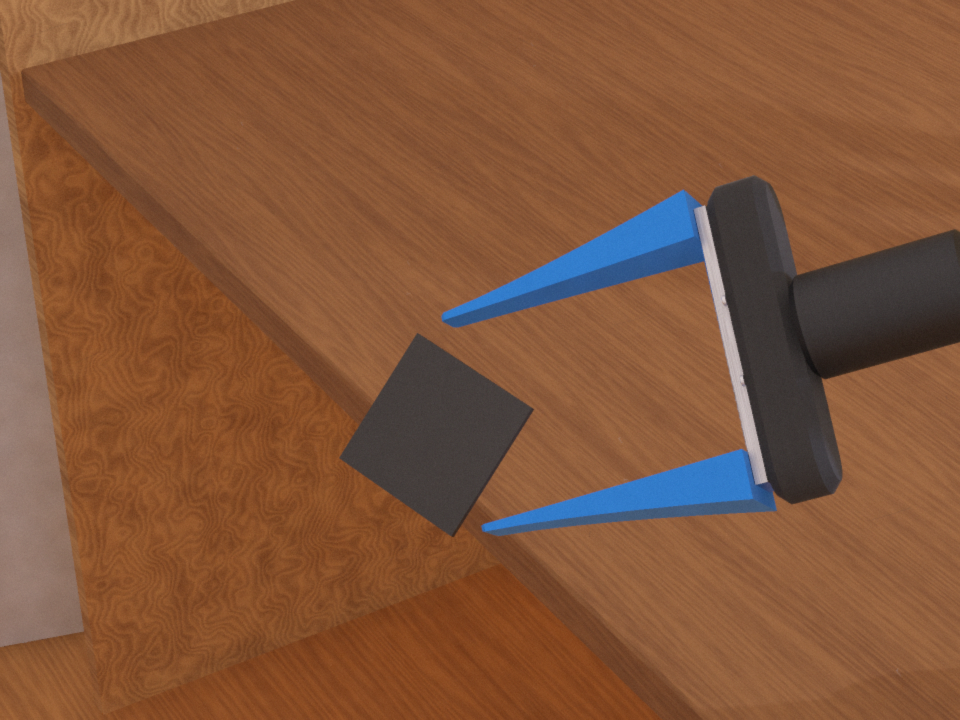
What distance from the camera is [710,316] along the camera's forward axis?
149.8 cm

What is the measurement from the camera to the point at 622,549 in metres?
1.29

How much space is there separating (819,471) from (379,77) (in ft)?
3.14

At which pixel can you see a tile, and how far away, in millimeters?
(436, 434), 1000 millimeters

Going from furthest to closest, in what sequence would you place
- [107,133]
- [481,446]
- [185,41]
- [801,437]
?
[185,41] → [107,133] → [481,446] → [801,437]

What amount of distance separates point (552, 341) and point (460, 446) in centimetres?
48.9

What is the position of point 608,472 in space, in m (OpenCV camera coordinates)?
(0.074, 0.064, 1.353)

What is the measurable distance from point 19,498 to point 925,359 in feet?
3.39

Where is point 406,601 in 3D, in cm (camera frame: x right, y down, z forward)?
(-7.2, 23.7, 232.1)

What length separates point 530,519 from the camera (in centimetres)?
96.8

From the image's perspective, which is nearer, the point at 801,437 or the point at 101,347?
the point at 801,437

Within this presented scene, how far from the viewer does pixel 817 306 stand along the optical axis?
0.93 metres

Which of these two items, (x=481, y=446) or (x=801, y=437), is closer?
(x=801, y=437)

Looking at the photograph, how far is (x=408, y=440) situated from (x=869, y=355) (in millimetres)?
201

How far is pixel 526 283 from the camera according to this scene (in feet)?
3.24

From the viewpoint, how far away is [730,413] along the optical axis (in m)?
1.40

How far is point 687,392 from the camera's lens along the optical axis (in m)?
1.42

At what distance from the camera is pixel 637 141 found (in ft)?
5.62
